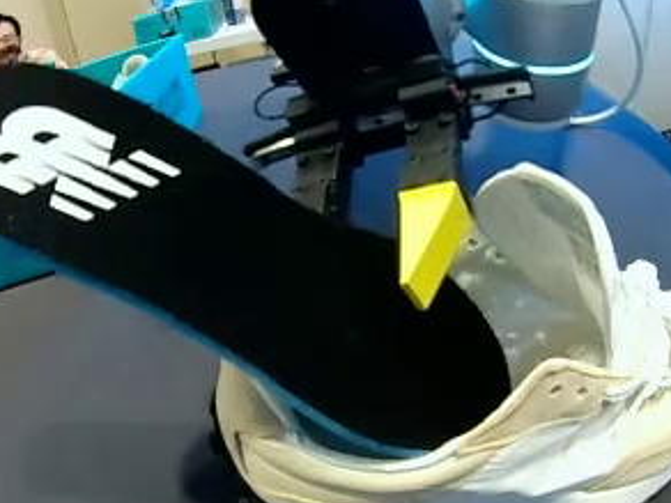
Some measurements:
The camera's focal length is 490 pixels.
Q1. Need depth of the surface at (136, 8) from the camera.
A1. Approximately 222.2 cm.

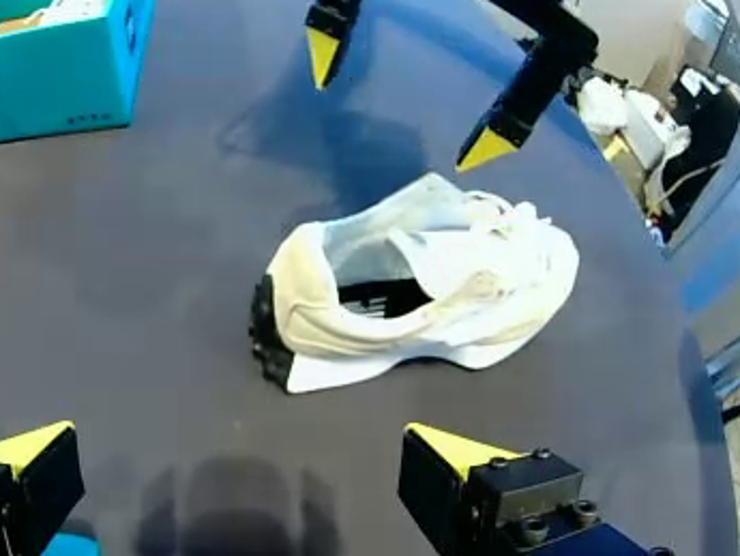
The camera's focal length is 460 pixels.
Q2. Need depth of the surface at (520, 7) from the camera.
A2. Approximately 16.9 cm.

